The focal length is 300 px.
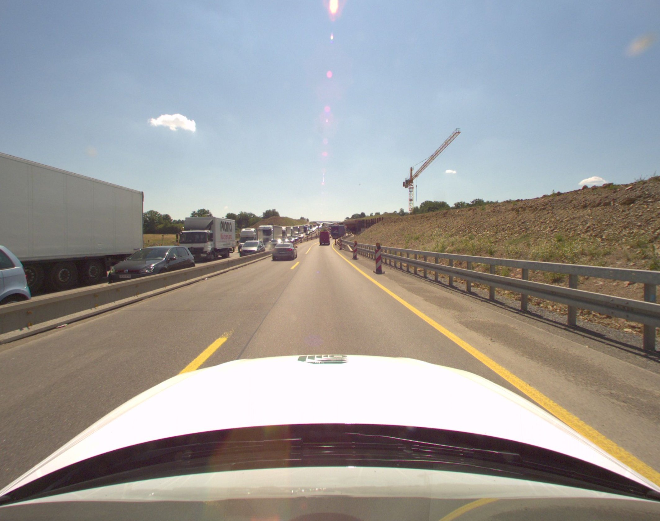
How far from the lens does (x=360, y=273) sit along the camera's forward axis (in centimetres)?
1506

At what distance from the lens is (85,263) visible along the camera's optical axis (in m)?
10.9

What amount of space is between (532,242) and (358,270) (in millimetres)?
9067

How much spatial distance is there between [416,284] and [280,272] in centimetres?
715

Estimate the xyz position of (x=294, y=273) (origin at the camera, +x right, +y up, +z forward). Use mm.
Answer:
(-1785, -628, 14868)

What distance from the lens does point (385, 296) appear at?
28.6ft

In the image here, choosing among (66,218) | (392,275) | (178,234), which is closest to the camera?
(66,218)

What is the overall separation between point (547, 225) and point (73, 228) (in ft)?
71.5

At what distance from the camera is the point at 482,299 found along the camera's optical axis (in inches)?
342

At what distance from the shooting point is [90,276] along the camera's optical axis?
36.4ft

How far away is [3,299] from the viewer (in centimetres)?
521

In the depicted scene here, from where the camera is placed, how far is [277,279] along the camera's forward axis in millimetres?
12616

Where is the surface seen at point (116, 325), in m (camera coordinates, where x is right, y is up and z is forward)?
(-4.07, -1.22, 5.67)

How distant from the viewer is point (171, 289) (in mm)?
9738

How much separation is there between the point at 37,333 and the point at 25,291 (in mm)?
1191

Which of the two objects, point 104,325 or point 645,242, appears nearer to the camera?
point 104,325

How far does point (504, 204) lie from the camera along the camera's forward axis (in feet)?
79.0

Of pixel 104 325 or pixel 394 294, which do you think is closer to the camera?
pixel 104 325

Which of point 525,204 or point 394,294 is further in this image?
point 525,204

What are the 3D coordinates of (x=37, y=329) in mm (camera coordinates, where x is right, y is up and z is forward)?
(-5048, -1166, 5080)

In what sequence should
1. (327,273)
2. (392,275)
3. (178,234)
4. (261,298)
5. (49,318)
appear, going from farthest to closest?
(178,234) → (327,273) → (392,275) → (261,298) → (49,318)

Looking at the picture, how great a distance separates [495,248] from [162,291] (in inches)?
676

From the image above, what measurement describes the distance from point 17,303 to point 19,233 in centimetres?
525
